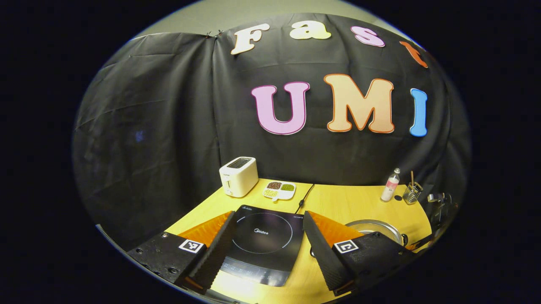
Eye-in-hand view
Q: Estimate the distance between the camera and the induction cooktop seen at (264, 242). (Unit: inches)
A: Around 12.5 in.
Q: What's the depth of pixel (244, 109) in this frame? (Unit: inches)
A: Maybe 27.4 in.
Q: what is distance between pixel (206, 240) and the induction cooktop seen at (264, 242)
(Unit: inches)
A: Roughly 12.9 in in a straight line.
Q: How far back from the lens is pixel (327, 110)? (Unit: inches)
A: Its depth is about 21.4 in.
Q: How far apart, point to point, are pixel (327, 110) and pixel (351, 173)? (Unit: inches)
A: They're about 14.9 in apart.
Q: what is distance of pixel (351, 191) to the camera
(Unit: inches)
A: It's about 22.3 in away.
